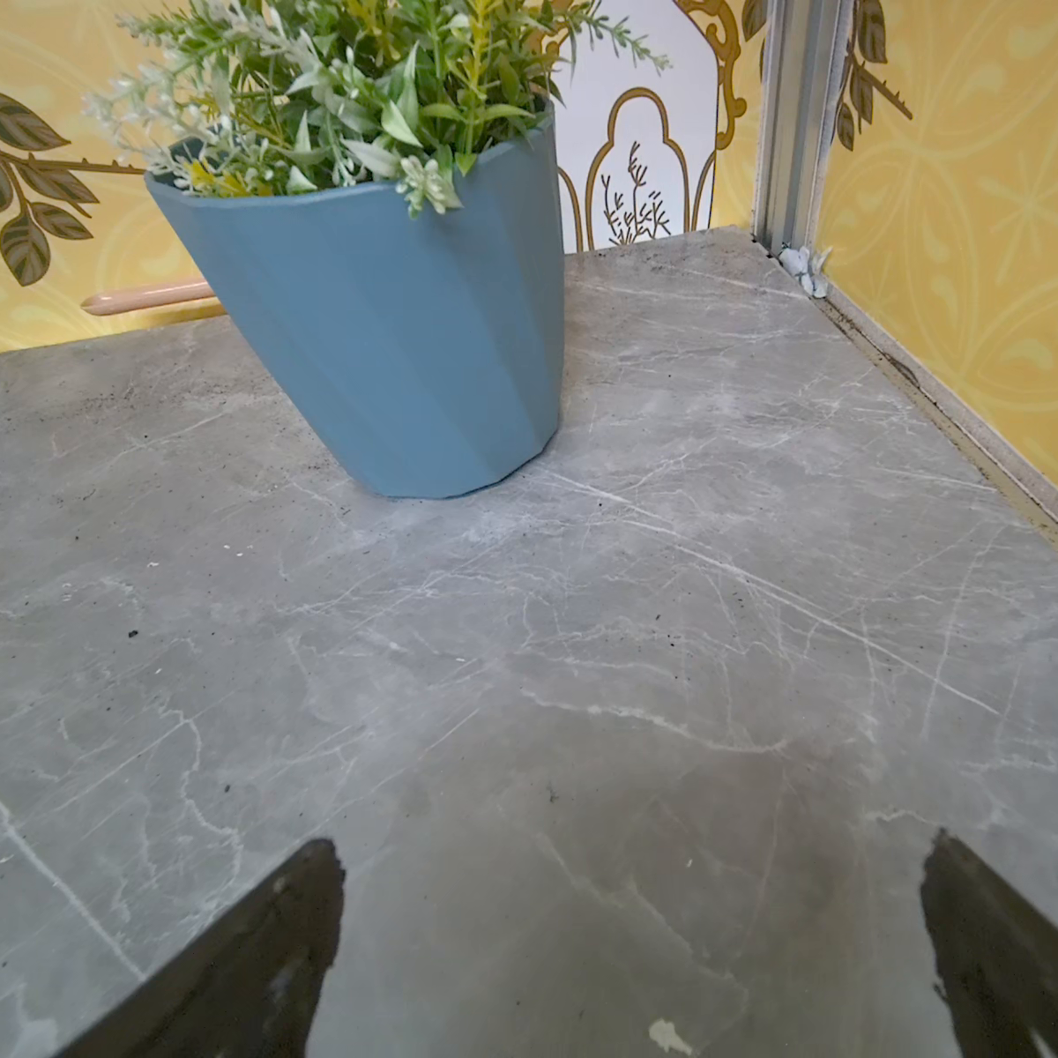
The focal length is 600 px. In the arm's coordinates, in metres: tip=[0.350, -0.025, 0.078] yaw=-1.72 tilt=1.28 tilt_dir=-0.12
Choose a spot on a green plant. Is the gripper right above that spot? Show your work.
Green plant: pixel (387, 322)
Going straight down, the gripper lands at: (641, 990)
Offset right in the image: about -0.079 m
Offset up in the image: about 0.153 m
Image right, in the arm's axes = (cos(yaw), sin(yaw)) = (cos(-1.72), sin(-1.72)) = (-0.149, -0.989)
Image up, in the arm's axes = (-sin(yaw), cos(yaw)) = (0.989, -0.149)
Move = offset right * image right + offset up * image up = -0.079 * (-0.149, -0.989) + 0.153 * (0.989, -0.149) = (0.163, 0.055) m
Target = tip + move = (0.350, -0.025) + (0.163, 0.055) = (0.513, 0.030) m
Length of the move = sqrt(0.163^2 + 0.055^2) = 0.172 m
Lined up (within 0.02 m)? 0.172 >= 0.02, so no
